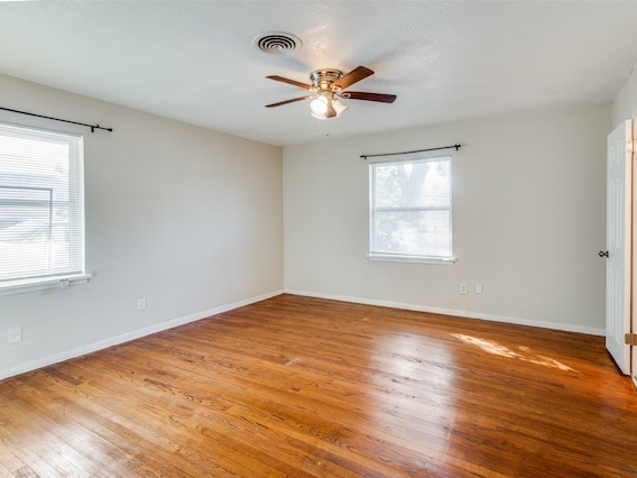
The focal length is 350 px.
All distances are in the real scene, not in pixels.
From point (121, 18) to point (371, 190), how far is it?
145 inches

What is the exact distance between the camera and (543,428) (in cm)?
208

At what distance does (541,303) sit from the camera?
404 centimetres

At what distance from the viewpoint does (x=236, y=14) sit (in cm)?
196

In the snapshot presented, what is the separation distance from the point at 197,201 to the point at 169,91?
1513 millimetres

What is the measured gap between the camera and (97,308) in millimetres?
3359

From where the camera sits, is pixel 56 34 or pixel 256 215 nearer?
pixel 56 34

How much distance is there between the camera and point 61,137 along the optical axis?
3.10 m

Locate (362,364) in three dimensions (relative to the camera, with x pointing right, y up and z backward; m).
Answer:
(0.38, -1.09, -3.02)

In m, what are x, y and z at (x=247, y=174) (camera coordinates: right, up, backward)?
(-1.07, 0.96, -5.12)

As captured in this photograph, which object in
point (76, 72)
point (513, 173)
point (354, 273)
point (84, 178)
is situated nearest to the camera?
point (76, 72)

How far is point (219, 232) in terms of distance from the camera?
15.4 feet

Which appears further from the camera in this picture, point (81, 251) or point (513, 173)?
point (513, 173)

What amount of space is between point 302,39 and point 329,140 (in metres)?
3.12

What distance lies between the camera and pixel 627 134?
270cm

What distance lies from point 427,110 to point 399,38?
1.72 m

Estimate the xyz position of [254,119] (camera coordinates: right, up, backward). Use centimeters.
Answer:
(-78, 143, -410)

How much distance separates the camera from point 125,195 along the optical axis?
3.57m

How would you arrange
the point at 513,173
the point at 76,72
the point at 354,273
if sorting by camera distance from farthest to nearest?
1. the point at 354,273
2. the point at 513,173
3. the point at 76,72

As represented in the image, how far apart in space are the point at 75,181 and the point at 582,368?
4.75 meters

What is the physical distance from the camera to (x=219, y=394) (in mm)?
2491

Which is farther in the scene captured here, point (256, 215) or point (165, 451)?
point (256, 215)

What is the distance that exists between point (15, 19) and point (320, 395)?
3.07m
